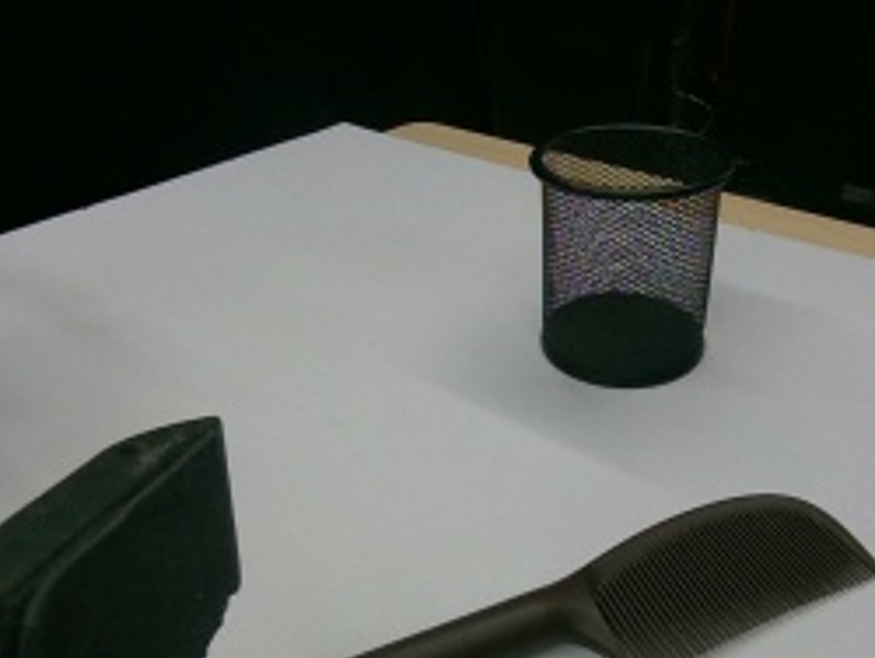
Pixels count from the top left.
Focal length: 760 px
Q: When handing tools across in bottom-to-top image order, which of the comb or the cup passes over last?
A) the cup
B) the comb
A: A
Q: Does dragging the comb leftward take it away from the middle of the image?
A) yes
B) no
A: B
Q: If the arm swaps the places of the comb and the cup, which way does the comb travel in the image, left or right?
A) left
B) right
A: A
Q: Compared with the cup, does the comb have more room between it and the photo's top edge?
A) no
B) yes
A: B
